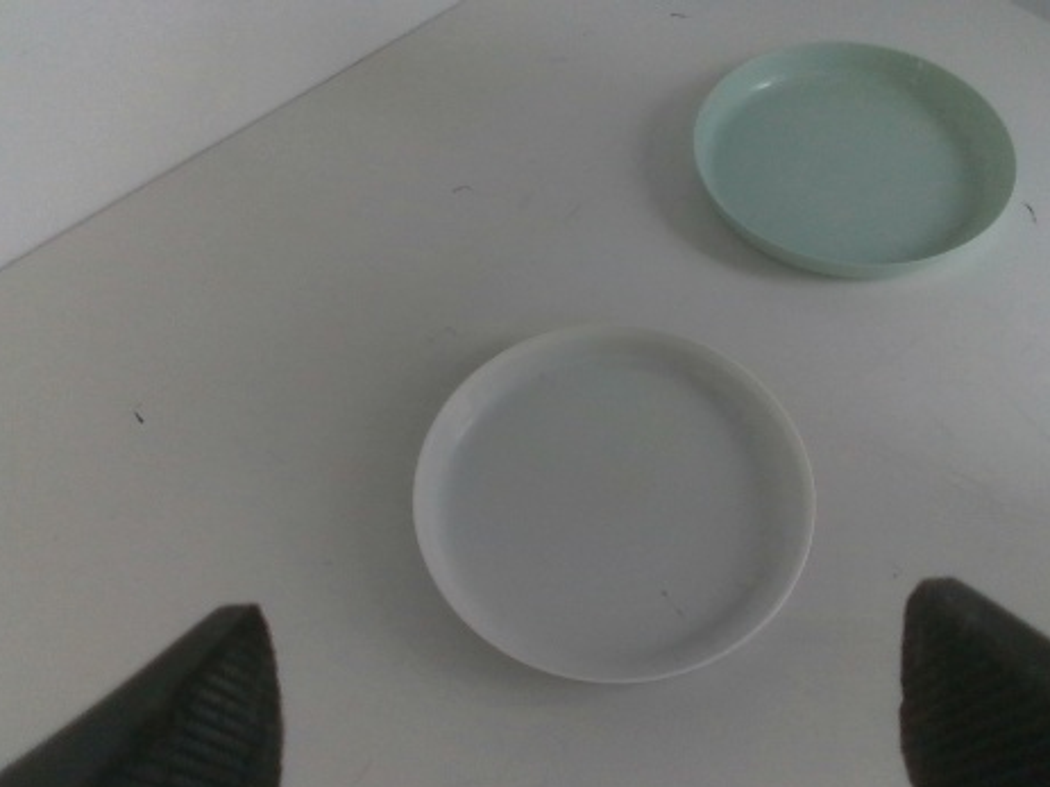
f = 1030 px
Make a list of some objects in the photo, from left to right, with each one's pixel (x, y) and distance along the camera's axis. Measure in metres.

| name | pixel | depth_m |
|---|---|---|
| white plate | [595, 504] | 0.514 |
| light green plate | [837, 159] | 0.667 |

